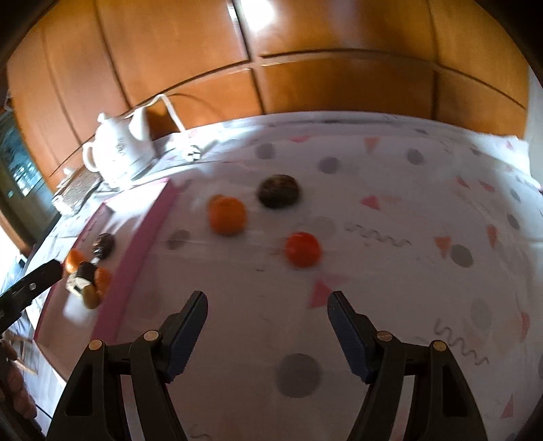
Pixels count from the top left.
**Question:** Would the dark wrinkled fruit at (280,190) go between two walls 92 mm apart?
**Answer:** Yep.

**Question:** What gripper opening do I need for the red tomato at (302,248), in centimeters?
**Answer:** 2.8 cm.

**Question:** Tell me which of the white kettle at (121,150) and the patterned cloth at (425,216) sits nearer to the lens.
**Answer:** The patterned cloth.

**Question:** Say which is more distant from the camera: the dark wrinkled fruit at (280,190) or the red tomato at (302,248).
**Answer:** The dark wrinkled fruit.

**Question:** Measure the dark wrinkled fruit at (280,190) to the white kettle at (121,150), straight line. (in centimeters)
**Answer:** 38.4 cm.

